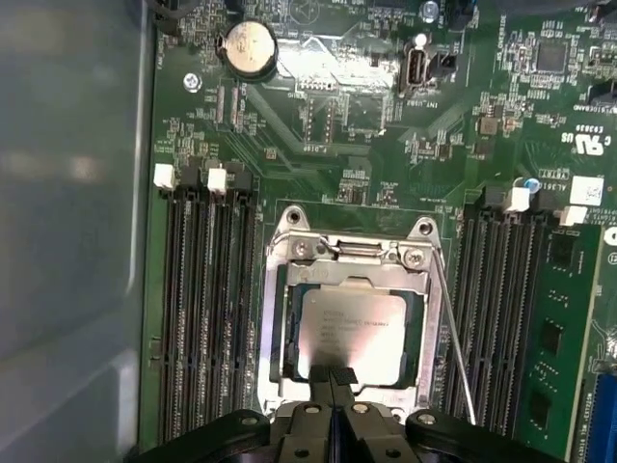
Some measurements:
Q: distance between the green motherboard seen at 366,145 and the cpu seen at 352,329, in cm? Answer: Around 7.8cm
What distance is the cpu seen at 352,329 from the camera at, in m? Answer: Around 0.161m
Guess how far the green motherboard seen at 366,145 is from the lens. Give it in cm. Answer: Around 16.3cm
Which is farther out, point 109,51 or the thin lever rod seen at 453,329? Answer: The thin lever rod seen at 453,329
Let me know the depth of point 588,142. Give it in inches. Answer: Around 6.3in
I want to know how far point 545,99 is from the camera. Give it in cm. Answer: Around 16.0cm
